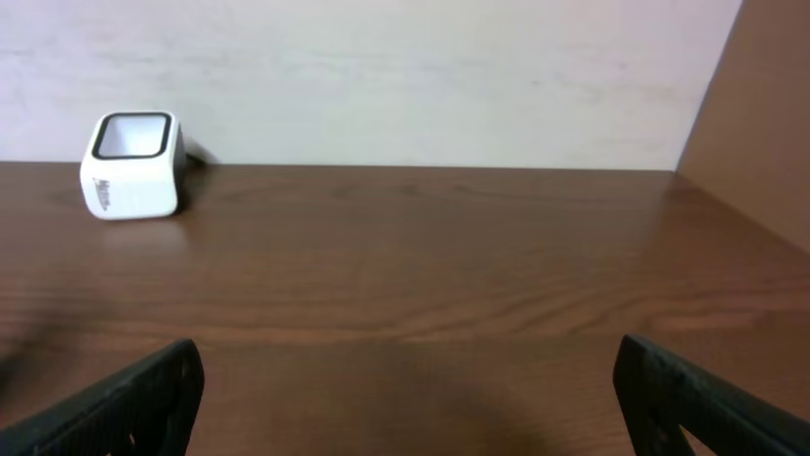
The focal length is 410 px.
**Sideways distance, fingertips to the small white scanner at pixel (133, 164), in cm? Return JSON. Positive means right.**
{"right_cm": -28.1}

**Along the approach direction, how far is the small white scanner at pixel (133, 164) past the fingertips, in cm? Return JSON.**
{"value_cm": 33.8}

